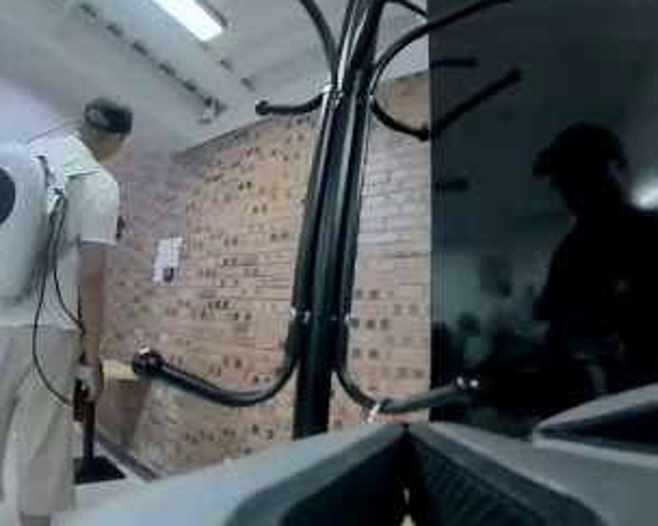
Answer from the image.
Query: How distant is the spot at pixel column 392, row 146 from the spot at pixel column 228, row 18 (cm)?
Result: 130.7 cm.
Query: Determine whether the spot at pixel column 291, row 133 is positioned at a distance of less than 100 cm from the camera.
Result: No.
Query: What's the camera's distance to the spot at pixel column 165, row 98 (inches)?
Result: 84.6 in.
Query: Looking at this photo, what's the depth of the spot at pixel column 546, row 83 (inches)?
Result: 12.8 in.
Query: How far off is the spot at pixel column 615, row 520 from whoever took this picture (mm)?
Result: 35 mm.
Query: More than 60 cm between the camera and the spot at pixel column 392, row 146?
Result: Yes.
